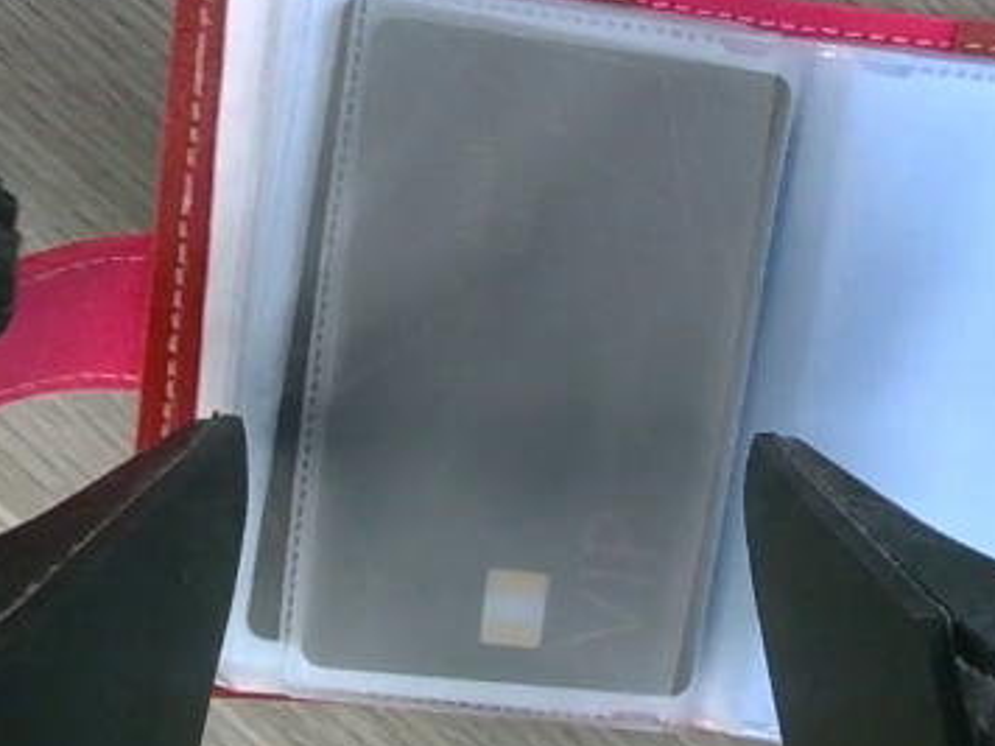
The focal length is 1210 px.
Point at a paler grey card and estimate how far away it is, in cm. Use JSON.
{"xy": [554, 163], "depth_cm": 15.1}
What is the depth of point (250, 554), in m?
0.158
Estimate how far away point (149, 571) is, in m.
0.114
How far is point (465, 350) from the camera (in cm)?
15.4
